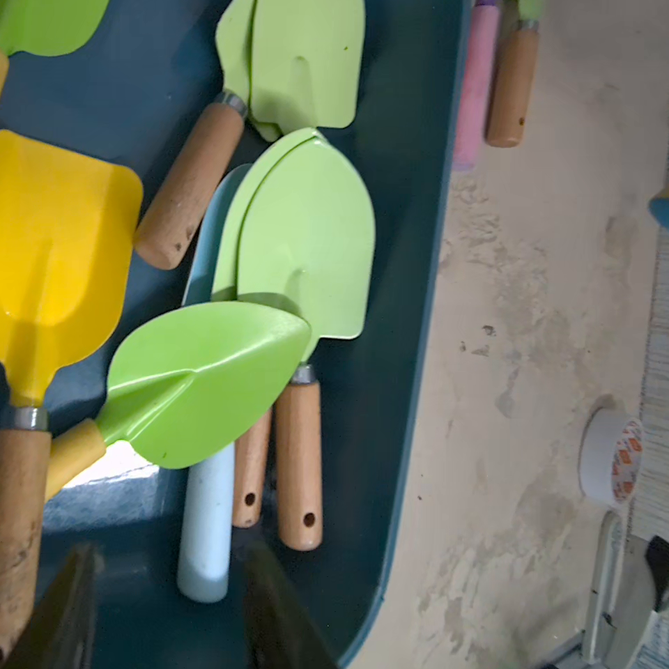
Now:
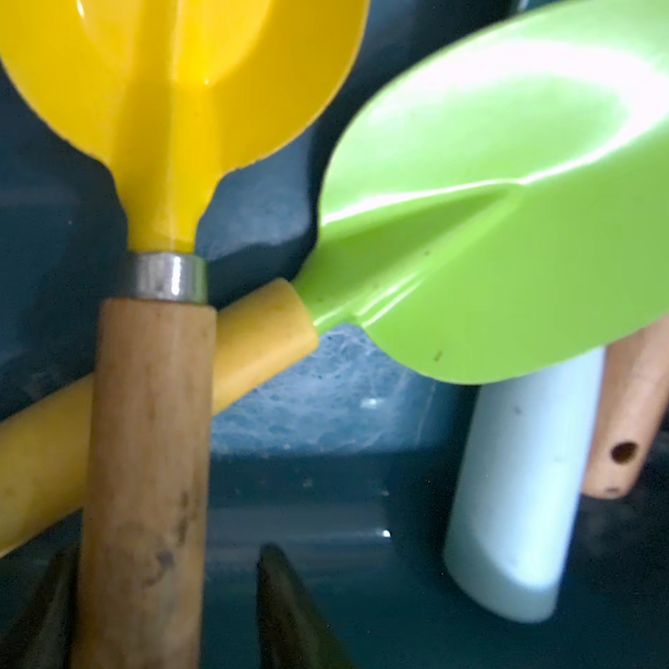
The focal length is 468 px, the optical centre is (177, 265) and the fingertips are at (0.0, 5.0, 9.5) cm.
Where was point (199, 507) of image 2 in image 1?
[38, 530]
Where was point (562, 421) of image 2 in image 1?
[218, 482]
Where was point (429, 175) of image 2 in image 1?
[157, 366]
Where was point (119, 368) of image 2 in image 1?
[6, 463]
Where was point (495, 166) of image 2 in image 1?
[183, 363]
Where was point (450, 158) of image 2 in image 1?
[165, 359]
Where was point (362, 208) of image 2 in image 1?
[127, 382]
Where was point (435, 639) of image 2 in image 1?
[169, 620]
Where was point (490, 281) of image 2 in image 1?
[182, 416]
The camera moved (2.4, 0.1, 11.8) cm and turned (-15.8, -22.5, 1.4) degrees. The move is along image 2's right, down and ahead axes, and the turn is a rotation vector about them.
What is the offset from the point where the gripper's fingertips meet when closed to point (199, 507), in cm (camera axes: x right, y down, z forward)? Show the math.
Match in image 1: (38, 530)
Lens distortion: small, but non-square pixels can throw off triangulation
Depth: about 7.9 cm
Right of the camera: about 0.4 cm
Down from the camera: about 3.9 cm
From the fingertips = (right, down, depth) - fingertips = (0.4, 3.9, 7.9) - (0.0, 5.0, 9.5) = (0.4, -1.1, -1.6) cm
Would closing now pinch that exact spot? maybe
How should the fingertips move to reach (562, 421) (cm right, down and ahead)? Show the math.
Match in image 1: (218, 482)
Lens distortion: small
With the camera's turn undone = (218, 482) rotated by (15.8, 22.5, -1.4) degrees = (413, 351)
Shift in x = 413 - 562 = -149 px
Pixels from centre = 413 - 177 = 236 px
Depth = (focal length * move right - pixels from centre * move ahead) / shift = (468 * 2.4 - 236 * 11.8) / (-149) = (1123.2 - 2784.8) / (-149) = -1661.6 / (-149) = 11.2 cm
Right of the camera: about 9.3 cm
Down from the camera: about 3.5 cm
From the fingertips = (right, down, depth) - fingertips = (9.3, 3.5, 11.2) - (0.0, 5.0, 9.5) = (9.3, -1.5, 1.7) cm
Would closing now pinch that exact spot? no
